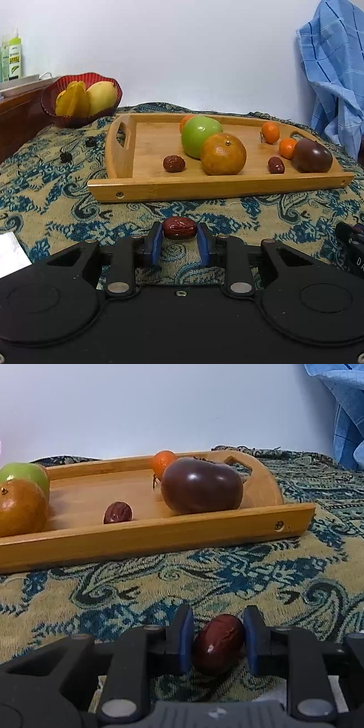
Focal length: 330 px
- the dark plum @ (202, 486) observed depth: 25 cm
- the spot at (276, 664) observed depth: 9 cm
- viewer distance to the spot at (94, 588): 22 cm
